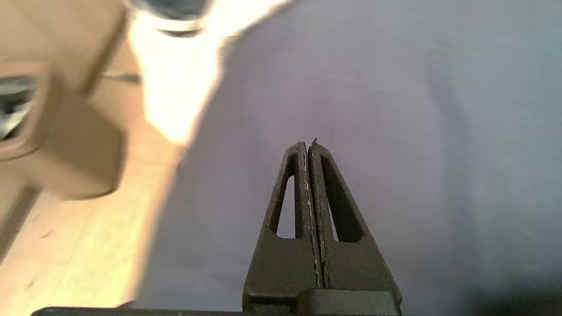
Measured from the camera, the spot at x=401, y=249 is 0.148 m away.
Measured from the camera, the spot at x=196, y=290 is 0.151 m away.
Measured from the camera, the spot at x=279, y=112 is 0.201 m away.
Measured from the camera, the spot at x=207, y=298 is 0.148 m away.
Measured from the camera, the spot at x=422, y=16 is 0.221 m away.
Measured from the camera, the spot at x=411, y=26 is 0.218 m away.
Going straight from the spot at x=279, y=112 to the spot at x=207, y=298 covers 0.126 m.
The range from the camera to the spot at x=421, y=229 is 0.151 m.
